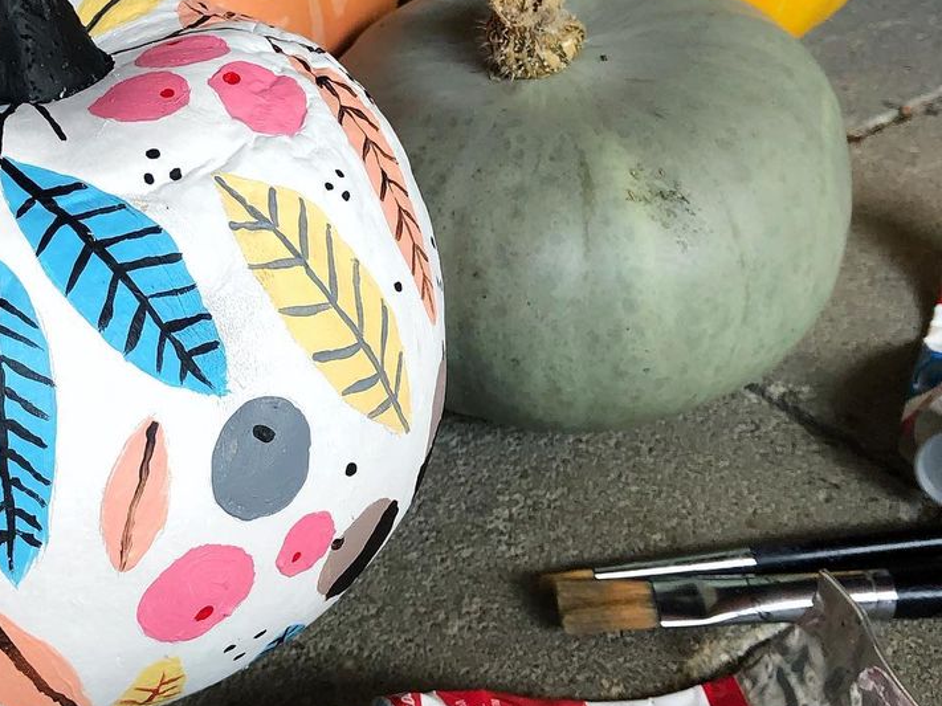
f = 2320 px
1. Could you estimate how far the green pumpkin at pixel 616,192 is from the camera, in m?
about 0.700 metres
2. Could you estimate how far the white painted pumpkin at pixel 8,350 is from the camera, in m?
about 0.556 metres
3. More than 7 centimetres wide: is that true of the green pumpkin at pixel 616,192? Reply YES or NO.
YES
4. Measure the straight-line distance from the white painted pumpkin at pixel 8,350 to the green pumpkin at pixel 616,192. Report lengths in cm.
about 22.6 centimetres
